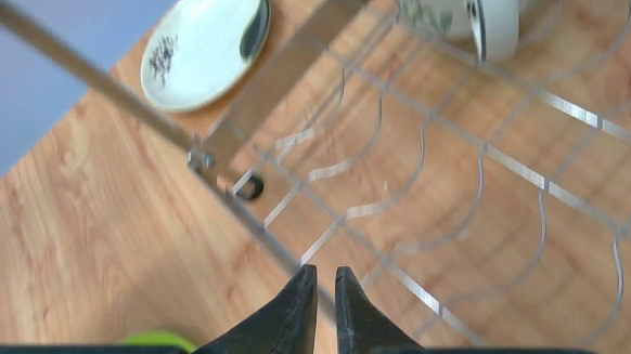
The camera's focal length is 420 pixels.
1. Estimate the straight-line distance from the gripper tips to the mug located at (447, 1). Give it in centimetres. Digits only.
17.2
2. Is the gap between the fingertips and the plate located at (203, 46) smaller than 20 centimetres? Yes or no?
no
